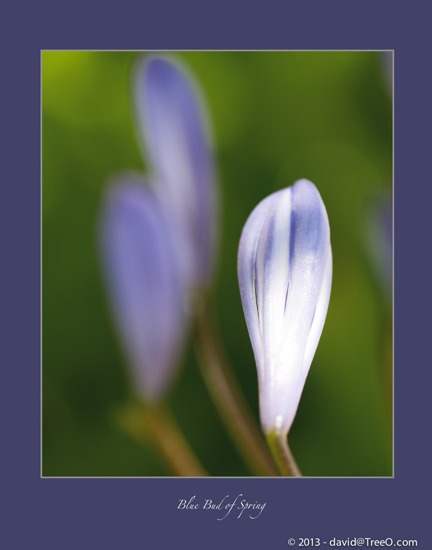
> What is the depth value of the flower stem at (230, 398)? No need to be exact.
Approximately 13 cm.
